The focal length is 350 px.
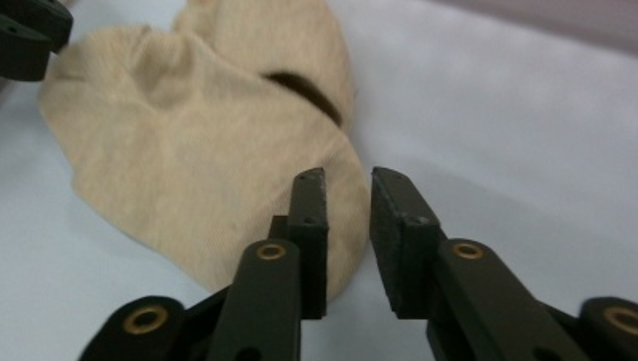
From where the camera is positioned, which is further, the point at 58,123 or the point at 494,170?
the point at 58,123

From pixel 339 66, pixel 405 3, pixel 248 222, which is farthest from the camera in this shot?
pixel 405 3

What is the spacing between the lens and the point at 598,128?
11.9cm

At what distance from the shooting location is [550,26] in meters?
0.14

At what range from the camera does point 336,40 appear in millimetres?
129

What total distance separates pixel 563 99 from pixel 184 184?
0.14m

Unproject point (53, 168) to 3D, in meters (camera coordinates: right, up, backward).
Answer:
(-0.126, 0.006, -0.165)

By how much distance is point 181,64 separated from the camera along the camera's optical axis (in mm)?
143

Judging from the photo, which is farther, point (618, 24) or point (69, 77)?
point (69, 77)

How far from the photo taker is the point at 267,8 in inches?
5.18

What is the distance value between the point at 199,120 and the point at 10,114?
0.13 metres

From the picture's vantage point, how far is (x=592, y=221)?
0.11 meters

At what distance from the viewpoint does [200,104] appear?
0.439 feet

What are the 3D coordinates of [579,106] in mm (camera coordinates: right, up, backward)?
(93, 27, -123)

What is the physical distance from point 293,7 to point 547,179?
110 mm

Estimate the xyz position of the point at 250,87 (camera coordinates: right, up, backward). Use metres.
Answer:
(-0.024, 0.033, -0.123)

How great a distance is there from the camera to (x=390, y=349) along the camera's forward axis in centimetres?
11.0

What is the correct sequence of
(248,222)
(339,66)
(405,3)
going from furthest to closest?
(405,3)
(339,66)
(248,222)

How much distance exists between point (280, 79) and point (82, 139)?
101 millimetres

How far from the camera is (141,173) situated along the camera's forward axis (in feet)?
0.44

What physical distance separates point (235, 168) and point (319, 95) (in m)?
0.04

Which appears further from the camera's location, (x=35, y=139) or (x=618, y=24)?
(x=35, y=139)

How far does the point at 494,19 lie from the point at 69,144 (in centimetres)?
19.5
